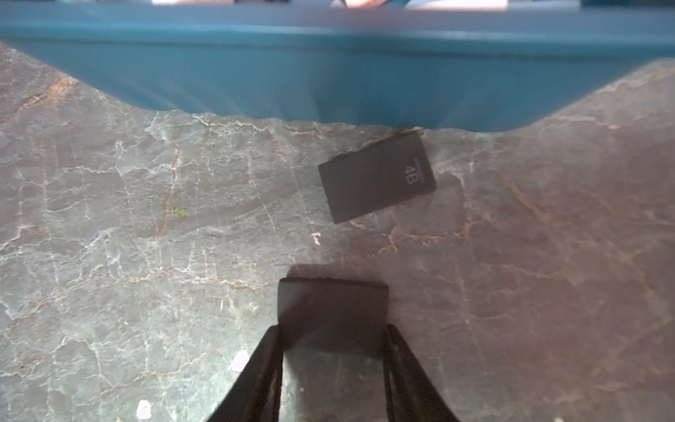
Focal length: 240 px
Question: What's the minimum gripper opening that fits around the dark eraser near (371, 179)?
Answer: 1 inch

Question: Estimate the distance from the camera to the dark eraser near (371, 179).
Answer: 4 inches

